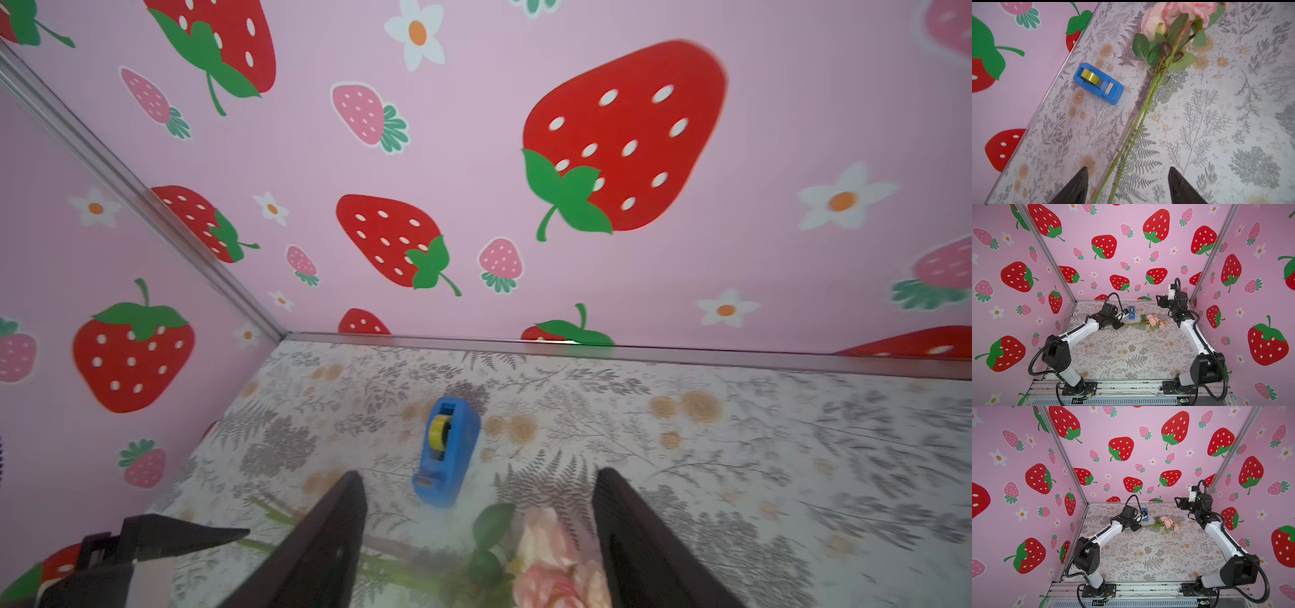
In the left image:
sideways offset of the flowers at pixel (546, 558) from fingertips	Right: 2.2 inches
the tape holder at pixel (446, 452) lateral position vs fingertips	Left: 1.8 inches
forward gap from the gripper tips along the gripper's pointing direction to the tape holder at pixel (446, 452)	9.5 inches
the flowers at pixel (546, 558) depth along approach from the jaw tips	4.3 inches
